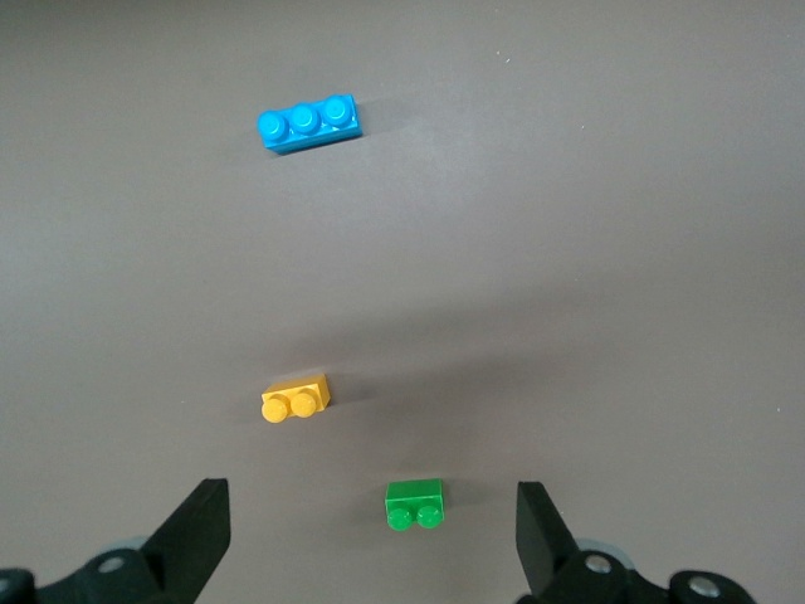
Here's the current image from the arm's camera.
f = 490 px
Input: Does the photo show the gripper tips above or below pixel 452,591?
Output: The gripper tips appear above pixel 452,591 in the photo.
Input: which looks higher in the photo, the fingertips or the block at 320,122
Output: In the photo, the block at 320,122 appears higher than the fingertips.
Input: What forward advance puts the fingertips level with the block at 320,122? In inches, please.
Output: I'd say 12.6 in.
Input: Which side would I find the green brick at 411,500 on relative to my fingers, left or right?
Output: The answer is right.
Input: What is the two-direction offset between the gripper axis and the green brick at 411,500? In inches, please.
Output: Shift 0.6 in right and 7.1 in down.
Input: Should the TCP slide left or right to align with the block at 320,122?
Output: Left!
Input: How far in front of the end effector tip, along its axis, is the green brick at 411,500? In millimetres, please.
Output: About 356 mm along the axis.
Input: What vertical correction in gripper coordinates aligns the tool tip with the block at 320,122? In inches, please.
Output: Go 8.3 in up.
